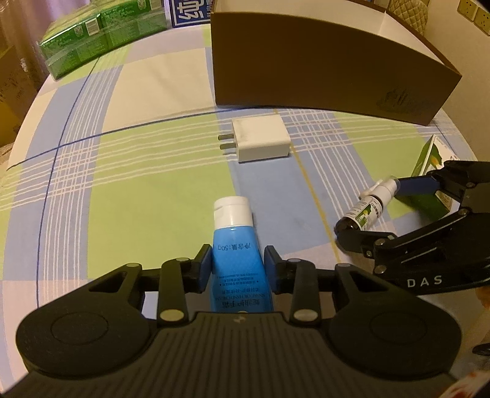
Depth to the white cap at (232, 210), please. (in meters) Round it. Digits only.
0.16
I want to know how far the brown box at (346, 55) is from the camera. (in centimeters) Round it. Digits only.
19
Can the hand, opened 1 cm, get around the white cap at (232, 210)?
no
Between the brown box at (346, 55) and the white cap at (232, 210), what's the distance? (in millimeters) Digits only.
197
